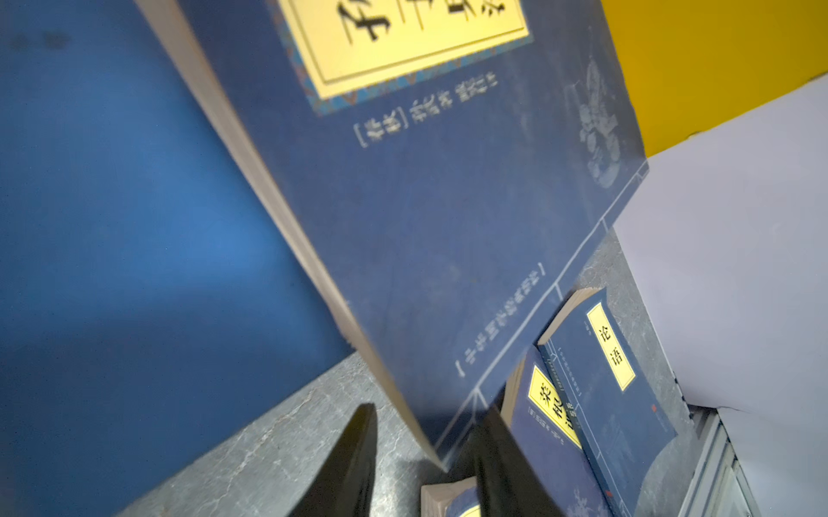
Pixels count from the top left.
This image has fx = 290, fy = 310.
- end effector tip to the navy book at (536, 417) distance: 21.3 cm
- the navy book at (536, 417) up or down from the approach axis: down
